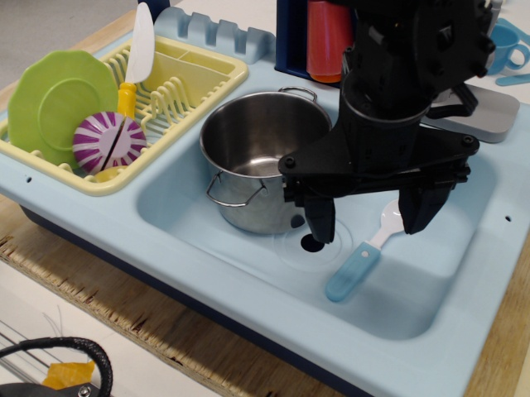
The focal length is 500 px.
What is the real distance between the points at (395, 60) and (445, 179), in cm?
9.6
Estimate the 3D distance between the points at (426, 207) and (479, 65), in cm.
9.4
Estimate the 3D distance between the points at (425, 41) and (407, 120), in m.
0.042
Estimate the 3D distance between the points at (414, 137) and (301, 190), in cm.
6.6
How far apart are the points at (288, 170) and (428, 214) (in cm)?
8.8
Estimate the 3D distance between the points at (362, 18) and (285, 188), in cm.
10.3
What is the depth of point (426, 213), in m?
0.283
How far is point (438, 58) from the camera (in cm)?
18.6
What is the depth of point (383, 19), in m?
0.195
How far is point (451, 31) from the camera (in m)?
0.183
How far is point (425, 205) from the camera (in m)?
0.275
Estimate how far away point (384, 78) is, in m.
0.200
